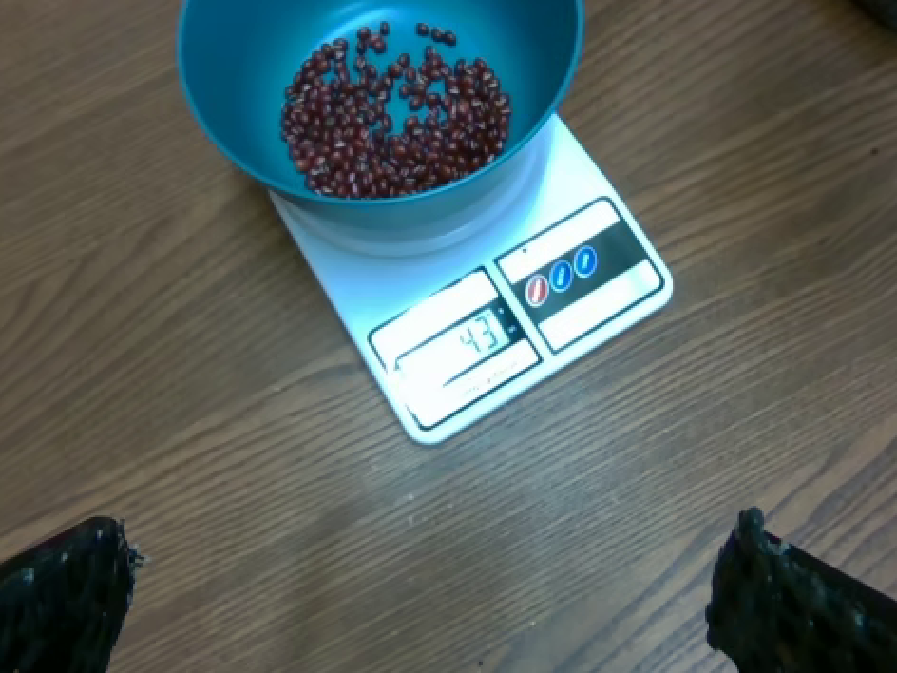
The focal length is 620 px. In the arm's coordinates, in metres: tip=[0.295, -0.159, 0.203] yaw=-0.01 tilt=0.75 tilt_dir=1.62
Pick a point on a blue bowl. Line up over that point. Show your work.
Blue bowl: at (249, 33)
Going straight down, the gripper lands at: (453, 532)
Error right in the image ≈ -0.095 m
Error up in the image ≈ 0.226 m
Image right, in the arm's axes = (cos(yaw), sin(yaw)) = (cos(-0.01), sin(-0.01)) = (1.000, -0.010)
Image up, in the arm's axes = (-sin(yaw), cos(yaw)) = (0.010, 1.000)
Move = error right × image right + error up × image up = -0.095 × (1.000, -0.010) + 0.226 × (0.010, 1.000) = (-0.093, 0.227) m
New position = tip + move = (0.295, -0.159) + (-0.093, 0.227) = (0.202, 0.068) m
Distance to move = √((-0.093)² + 0.227²) = 0.245 m
Lined up already (within 0.02 m)? 0.245 ≥ 0.02, so no
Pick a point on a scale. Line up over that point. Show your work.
Scale: at (477, 305)
Going straight down, the gripper lands at: (453, 532)
Error right in the image ≈ 0.012 m
Error up in the image ≈ 0.108 m
Image right, in the arm's axes = (cos(yaw), sin(yaw)) = (cos(-0.01), sin(-0.01)) = (1.000, -0.010)
Image up, in the arm's axes = (-sin(yaw), cos(yaw)) = (0.010, 1.000)
Move = error right × image right + error up × image up = 0.012 × (1.000, -0.010) + 0.108 × (0.010, 1.000) = (0.013, 0.108) m
New position = tip + move = (0.295, -0.159) + (0.013, 0.108) = (0.308, -0.051) m
Distance to move = √(0.013² + 0.108²) = 0.109 m
Lined up already (within 0.02 m)? 0.109 ≥ 0.02, so no
